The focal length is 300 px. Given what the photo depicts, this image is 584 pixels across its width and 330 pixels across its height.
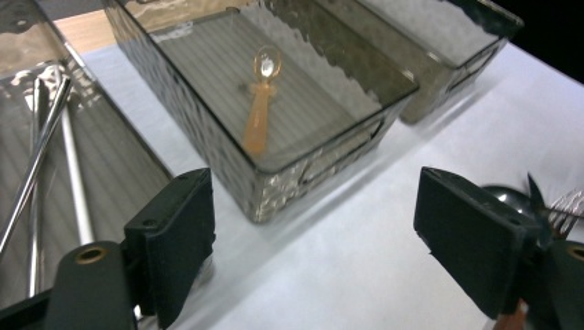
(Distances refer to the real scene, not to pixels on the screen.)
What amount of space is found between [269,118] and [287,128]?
20mm

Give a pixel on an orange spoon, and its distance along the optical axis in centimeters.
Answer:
(259, 109), 27.1 centimeters

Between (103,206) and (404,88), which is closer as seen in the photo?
(103,206)

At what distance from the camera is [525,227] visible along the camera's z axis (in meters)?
0.064

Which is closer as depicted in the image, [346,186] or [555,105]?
[346,186]

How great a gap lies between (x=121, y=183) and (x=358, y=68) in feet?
0.717

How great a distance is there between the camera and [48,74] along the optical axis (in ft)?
0.880

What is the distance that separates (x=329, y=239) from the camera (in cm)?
23.0

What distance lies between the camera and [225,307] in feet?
0.634

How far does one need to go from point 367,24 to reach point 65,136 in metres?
0.281

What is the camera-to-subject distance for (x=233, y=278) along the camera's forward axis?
204 millimetres

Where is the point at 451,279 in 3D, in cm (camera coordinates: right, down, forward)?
(12.2, 8.8, 22.8)

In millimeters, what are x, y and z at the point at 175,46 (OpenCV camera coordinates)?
(-125, -129, 319)

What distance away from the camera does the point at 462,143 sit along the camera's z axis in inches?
12.29

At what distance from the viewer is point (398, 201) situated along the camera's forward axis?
26.0cm

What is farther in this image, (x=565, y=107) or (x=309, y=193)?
(x=565, y=107)

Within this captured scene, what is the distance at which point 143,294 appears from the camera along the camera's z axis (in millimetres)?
67

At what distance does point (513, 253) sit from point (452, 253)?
1.9cm
